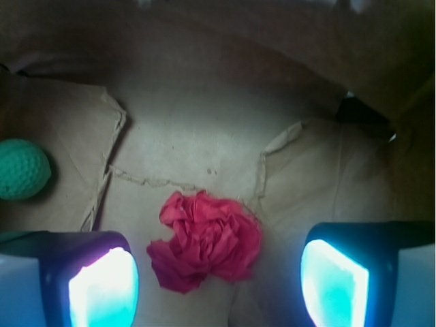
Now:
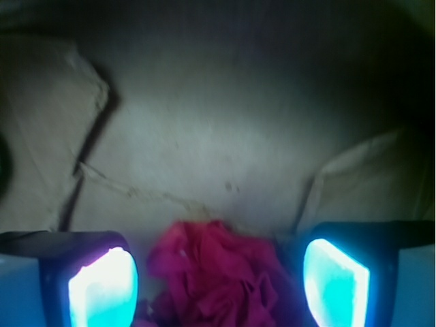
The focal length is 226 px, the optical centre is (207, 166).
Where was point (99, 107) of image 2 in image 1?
[120, 127]
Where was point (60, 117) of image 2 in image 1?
[93, 136]
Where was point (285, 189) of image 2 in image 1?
[246, 168]
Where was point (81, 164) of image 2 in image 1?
[109, 165]
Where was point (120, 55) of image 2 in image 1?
[130, 92]
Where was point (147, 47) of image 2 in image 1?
[148, 86]
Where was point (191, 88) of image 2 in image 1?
[179, 109]
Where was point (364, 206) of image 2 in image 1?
[299, 174]
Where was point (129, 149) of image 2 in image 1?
[141, 153]
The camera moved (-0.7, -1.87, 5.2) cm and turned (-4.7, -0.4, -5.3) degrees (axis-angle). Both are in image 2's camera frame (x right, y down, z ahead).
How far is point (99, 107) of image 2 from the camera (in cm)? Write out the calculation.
Same point in image 1: (120, 127)
Lens distortion: small
With the camera's turn undone = (120, 127) rotated by (4.7, 0.4, 5.3) degrees = (125, 100)
Disparity in x = 125 − 99 = 26 px
Pixels from centre = 125 − 207 = -82 px
Depth = (focal length × move right − pixels from centre × move ahead) / disparity = (226 × (-0.7) − (-82) × 5.2) / 26 = (-158.2 − (-426.4)) / 26 = 268.2 / 26 = 10.3 cm
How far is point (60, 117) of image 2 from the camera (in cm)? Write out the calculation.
Same point in image 1: (93, 136)
Lens distortion: too large to triangulate
Depth by eye ≈ 10.3 cm
